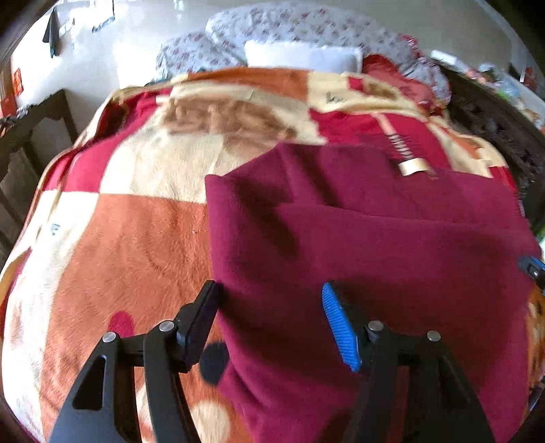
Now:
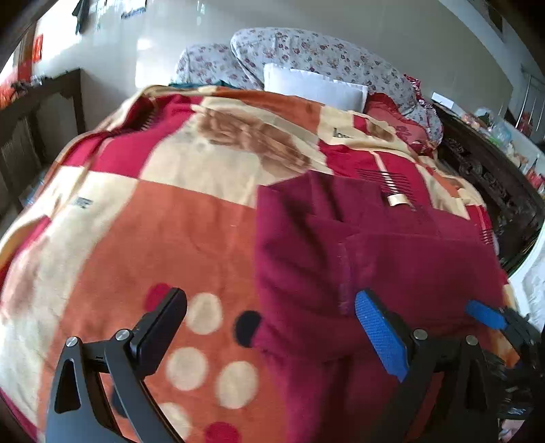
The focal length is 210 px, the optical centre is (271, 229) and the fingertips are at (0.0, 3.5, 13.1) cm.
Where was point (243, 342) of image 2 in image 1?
[210, 377]
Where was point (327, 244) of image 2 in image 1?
[303, 241]
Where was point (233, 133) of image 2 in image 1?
[200, 118]
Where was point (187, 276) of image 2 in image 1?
[146, 302]
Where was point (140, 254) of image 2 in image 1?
[100, 280]
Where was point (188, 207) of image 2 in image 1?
[144, 217]
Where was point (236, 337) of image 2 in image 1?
[203, 371]
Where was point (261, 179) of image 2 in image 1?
[222, 166]
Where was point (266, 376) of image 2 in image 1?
[239, 416]
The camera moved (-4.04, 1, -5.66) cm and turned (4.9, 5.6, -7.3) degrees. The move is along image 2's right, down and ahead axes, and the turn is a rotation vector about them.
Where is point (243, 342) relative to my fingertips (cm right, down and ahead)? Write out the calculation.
Match in image 1: (210, 377)
Lens distortion: too large to triangulate
Depth ≈ 15.2 cm
Right of the camera ≈ -2.3 cm
Down from the camera ≈ 9.2 cm
From the fingertips = (right, down, depth) − fingertips = (-2.3, 9.2, 15.2) − (0.0, 3.5, 13.1) = (-2.3, 5.7, 2.1) cm
Between the fingers? no
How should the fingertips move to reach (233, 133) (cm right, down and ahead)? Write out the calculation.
Match in image 1: (200, 118)
Lens distortion: too large to triangulate
Depth ≈ 29.6 cm
Right of the camera ≈ -5.8 cm
Down from the camera ≈ -14.8 cm
From the fingertips = (right, down, depth) − fingertips = (-5.8, -14.8, 29.6) − (0.0, 3.5, 13.1) = (-5.8, -18.3, 16.5) cm
Between the fingers? no
